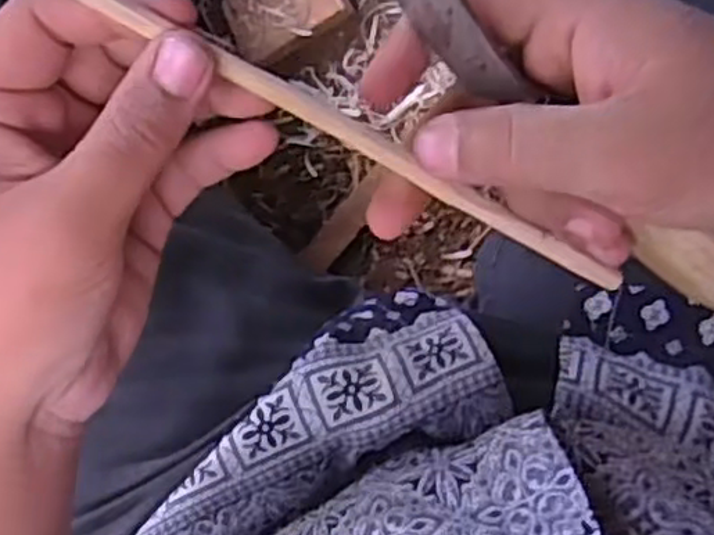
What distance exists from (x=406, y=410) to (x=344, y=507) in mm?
52

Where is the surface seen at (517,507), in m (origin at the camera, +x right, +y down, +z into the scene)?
(0.049, 0.075, 0.278)

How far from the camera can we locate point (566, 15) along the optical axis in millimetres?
262

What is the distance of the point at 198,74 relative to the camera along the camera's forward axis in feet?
0.765

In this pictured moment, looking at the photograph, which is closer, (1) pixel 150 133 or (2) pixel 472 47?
(1) pixel 150 133

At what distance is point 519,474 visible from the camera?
0.285m

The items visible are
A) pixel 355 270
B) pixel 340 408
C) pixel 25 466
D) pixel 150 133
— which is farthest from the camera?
pixel 355 270

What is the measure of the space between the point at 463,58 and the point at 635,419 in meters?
0.169

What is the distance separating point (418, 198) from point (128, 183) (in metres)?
0.096

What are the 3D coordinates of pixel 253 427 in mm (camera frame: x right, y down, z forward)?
(-42, 64, 349)

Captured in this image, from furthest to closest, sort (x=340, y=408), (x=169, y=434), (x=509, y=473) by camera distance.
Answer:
1. (x=169, y=434)
2. (x=340, y=408)
3. (x=509, y=473)

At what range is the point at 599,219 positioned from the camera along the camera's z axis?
27.5cm

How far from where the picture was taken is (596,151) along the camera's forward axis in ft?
0.800

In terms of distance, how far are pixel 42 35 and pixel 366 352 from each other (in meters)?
0.177

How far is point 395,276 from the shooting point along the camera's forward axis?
0.608 meters

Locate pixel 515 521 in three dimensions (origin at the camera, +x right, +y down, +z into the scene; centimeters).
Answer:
(4.7, 7.8, 27.4)

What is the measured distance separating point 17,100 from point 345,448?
0.608 feet

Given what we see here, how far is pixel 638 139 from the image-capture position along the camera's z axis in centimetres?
24.2

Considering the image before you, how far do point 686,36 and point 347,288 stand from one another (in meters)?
0.267

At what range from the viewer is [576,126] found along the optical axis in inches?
9.77

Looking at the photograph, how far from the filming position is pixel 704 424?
363mm

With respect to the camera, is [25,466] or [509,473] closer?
[25,466]
